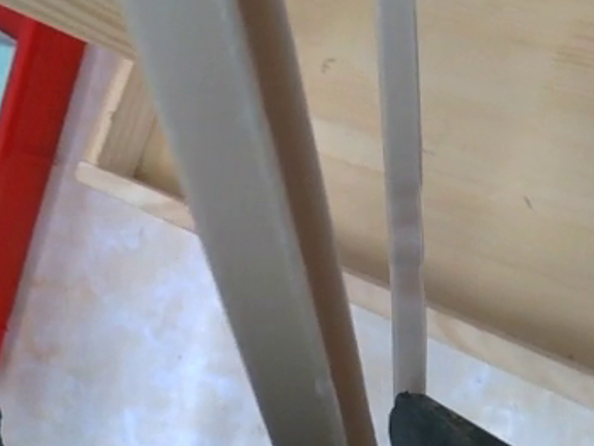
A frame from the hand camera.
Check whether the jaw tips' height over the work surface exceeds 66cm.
Nope
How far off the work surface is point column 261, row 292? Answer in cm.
Approximately 38.5cm
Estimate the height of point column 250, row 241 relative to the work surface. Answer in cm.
Approximately 38.9cm
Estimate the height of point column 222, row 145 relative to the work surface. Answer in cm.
Approximately 39.6cm
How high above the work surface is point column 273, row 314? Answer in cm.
Approximately 38.2cm
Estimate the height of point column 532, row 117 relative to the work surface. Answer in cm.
Approximately 0.0cm
